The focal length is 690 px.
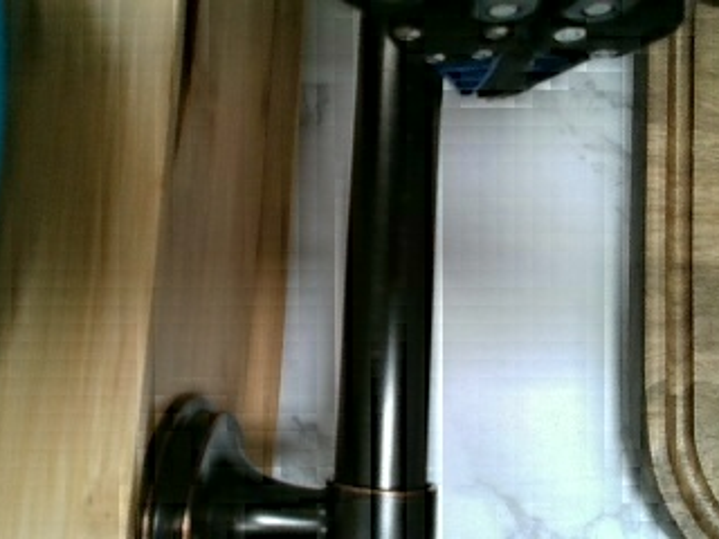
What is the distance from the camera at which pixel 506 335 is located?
233 millimetres

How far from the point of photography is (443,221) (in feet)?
0.788

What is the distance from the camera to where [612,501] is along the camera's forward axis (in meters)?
0.223

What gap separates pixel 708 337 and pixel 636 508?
58mm

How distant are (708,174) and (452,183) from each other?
82mm

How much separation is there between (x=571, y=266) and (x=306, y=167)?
9.7 centimetres

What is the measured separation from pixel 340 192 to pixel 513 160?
0.199 ft

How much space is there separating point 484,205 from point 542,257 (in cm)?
2.6

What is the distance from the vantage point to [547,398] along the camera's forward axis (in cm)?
22.9

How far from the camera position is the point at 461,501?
0.226 meters

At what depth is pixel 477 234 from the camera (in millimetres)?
238

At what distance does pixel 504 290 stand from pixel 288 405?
0.269ft

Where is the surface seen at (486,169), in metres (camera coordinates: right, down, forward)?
(0.044, -0.035, 0.241)

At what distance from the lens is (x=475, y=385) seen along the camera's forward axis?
0.759 ft

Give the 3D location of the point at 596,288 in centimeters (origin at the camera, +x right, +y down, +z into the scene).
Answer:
(7.8, 0.6, 23.3)

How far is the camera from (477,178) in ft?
0.791

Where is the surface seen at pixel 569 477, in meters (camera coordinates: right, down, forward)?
(0.067, 0.066, 0.225)

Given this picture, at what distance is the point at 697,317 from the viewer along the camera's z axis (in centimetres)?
22.4
